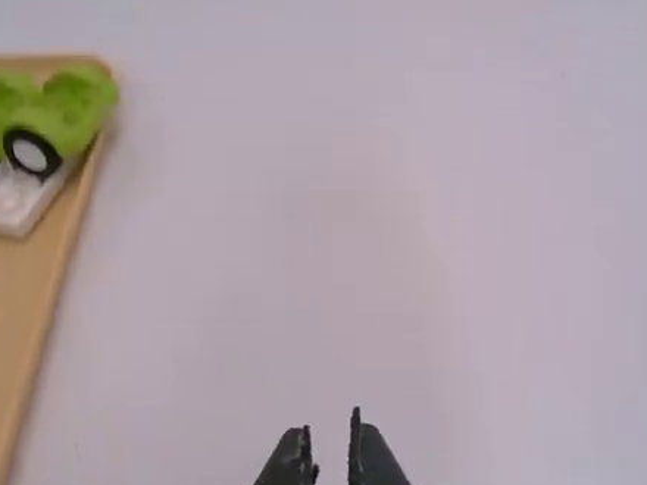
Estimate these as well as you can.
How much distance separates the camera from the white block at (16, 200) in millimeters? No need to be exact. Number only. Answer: 270
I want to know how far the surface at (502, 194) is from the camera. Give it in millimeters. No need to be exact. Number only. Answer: 288
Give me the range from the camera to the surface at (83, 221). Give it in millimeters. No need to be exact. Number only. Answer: 276
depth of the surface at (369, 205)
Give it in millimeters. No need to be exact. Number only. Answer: 283
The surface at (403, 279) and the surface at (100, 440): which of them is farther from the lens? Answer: surface at (403, 279)
